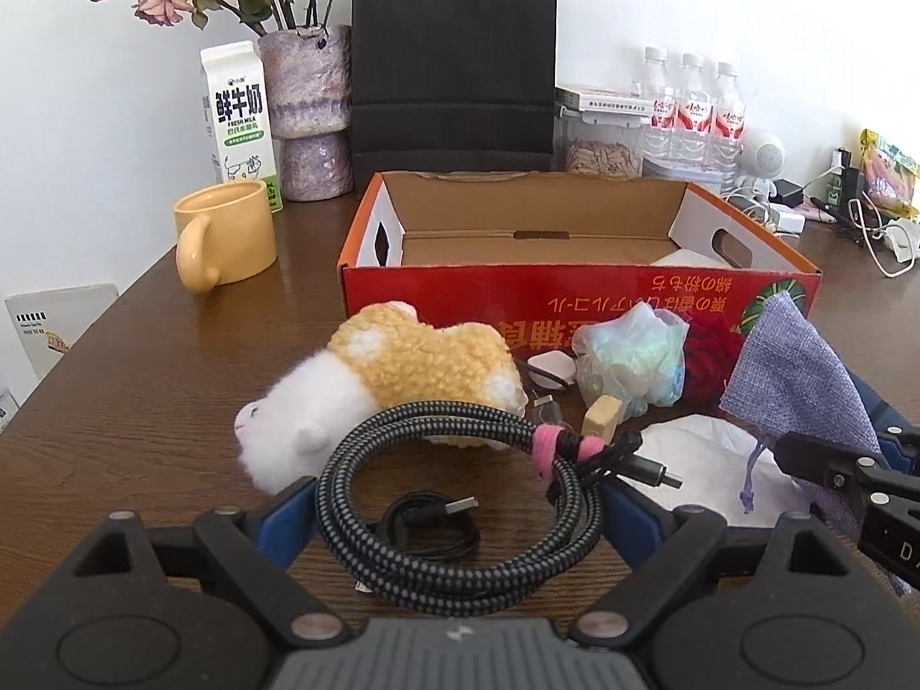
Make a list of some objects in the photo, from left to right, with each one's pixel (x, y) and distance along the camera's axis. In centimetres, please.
- yellow mug: [226, 232], 38.2 cm
- milk carton: [235, 101], 47.7 cm
- gray stone vase: [307, 70], 49.9 cm
- plush toy: [382, 357], 21.8 cm
- small black USB cable: [411, 512], 19.8 cm
- red cardboard box: [538, 258], 44.0 cm
- iridescent plastic bag: [636, 358], 22.1 cm
- clear plastic bottle: [655, 86], 58.0 cm
- clear plastic bottle: [693, 118], 58.5 cm
- clear plastic bottle: [724, 144], 60.5 cm
- small white fan: [762, 158], 59.6 cm

